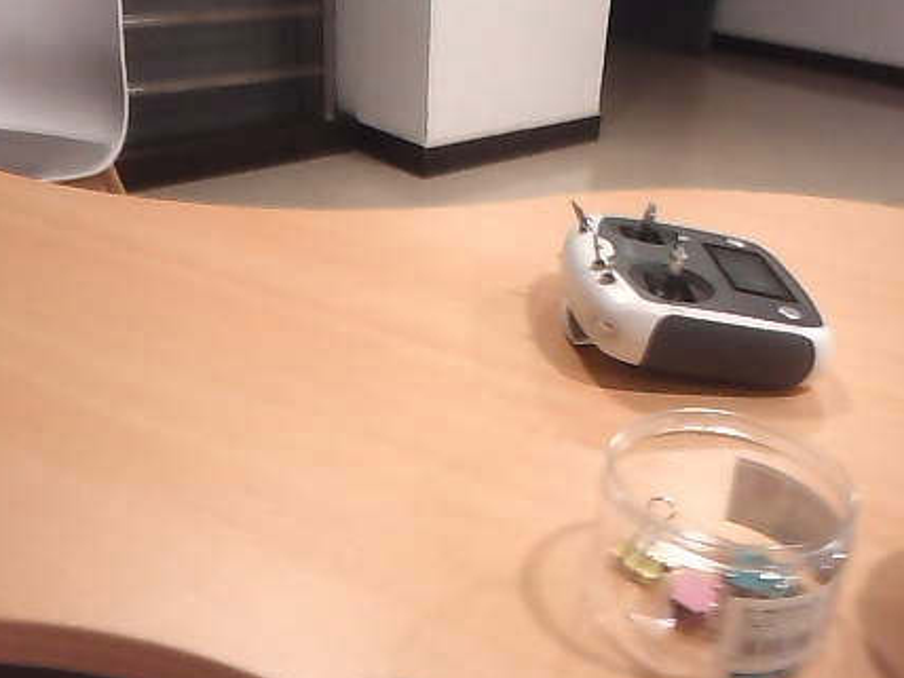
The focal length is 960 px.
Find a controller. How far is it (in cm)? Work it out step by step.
Location: (693, 305)
Edge pixels: (562, 265), (828, 332)
Size in the image = sqrt((828 - 562)^2 + (332 - 265)^2) = 274 px
Actual size: about 16.2 cm
Distance = focal length * actual size / size in the image = 960 * 16.2 / 274 = 56.8 cm
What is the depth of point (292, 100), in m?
3.598
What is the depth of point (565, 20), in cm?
360.0
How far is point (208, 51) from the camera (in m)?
3.297
